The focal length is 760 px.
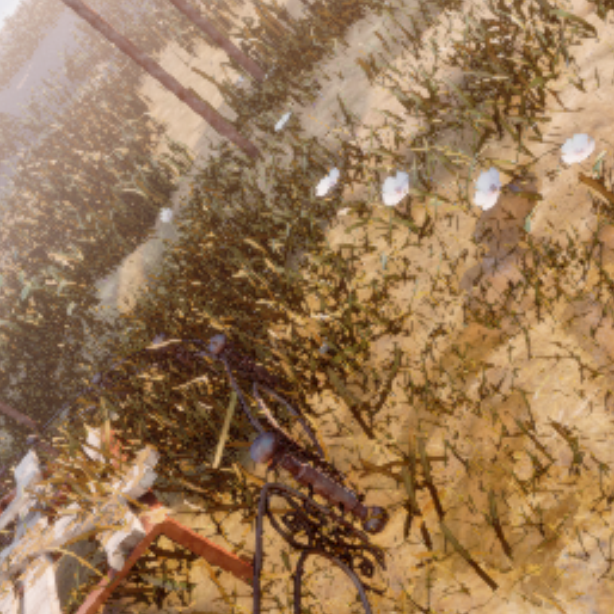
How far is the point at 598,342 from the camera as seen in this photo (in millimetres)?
3303

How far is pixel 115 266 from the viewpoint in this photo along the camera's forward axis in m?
15.2

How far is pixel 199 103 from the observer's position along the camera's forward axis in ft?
33.0

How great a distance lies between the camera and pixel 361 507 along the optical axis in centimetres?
379

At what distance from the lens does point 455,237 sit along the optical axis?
16.2 feet

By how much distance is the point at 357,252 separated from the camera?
6123mm

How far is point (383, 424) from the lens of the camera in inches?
178

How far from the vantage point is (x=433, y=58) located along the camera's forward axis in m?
7.44

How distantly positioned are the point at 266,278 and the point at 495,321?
132 inches

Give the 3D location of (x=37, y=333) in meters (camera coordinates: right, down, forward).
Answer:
(-5.85, 0.63, 17.23)

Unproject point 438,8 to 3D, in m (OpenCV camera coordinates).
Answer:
(1.35, -2.98, 7.80)

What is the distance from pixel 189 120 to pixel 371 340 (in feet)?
59.2

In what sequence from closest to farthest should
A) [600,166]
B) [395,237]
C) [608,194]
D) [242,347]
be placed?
[608,194] < [600,166] < [395,237] < [242,347]

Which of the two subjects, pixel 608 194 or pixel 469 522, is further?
pixel 608 194

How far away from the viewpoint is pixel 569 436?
121 inches

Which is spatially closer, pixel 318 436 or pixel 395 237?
pixel 318 436

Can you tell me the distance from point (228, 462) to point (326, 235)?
7.17ft

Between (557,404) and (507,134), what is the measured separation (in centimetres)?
253

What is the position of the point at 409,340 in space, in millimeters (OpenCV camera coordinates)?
(671, 224, 4831)

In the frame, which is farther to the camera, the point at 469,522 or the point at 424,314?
the point at 424,314

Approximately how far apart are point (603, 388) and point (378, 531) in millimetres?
1371

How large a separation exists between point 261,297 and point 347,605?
370 cm

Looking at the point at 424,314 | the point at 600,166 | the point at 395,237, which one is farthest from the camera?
the point at 395,237
